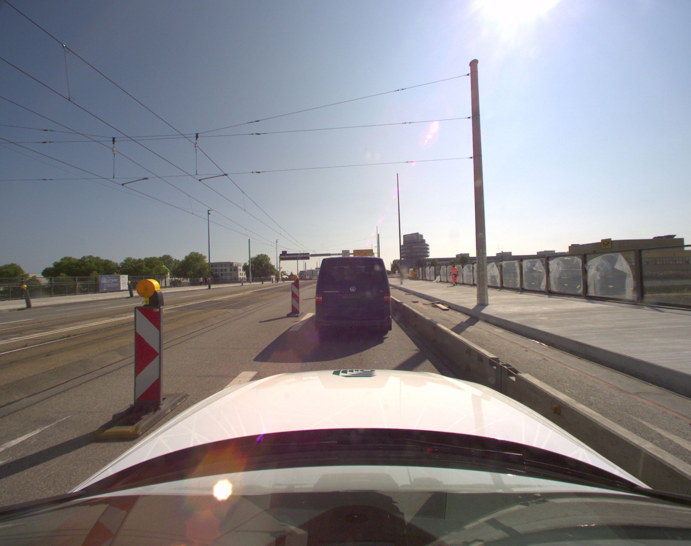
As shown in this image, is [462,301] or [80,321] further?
[462,301]

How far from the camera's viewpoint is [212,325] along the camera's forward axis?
7.65 metres

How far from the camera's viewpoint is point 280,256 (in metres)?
78.8

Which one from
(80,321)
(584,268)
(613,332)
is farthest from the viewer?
(584,268)

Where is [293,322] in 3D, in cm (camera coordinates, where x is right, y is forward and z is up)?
(-180, 818, -158)

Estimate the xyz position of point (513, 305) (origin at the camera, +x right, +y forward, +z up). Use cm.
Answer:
(599, 949, -124)

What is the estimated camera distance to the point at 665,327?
5.50 metres

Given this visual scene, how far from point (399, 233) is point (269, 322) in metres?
22.4

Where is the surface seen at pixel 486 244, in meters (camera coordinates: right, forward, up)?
(5.44, 10.33, 1.08)

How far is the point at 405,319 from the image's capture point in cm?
792

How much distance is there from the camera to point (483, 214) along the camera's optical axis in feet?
33.6

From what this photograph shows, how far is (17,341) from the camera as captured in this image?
5513 mm

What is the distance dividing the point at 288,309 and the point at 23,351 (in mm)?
7006

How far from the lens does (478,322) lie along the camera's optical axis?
8156 millimetres

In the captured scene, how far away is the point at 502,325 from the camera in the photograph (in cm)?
744

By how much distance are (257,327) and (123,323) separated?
3.91 meters

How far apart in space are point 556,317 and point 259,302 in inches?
448

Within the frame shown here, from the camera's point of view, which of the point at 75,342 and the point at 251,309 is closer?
the point at 75,342

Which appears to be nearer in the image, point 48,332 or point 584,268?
point 48,332

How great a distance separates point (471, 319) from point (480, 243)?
10.8 feet

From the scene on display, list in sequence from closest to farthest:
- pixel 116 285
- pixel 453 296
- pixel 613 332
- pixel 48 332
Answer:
pixel 613 332, pixel 48 332, pixel 453 296, pixel 116 285

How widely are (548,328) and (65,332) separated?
11594 mm

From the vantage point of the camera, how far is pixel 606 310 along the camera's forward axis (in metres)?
7.60
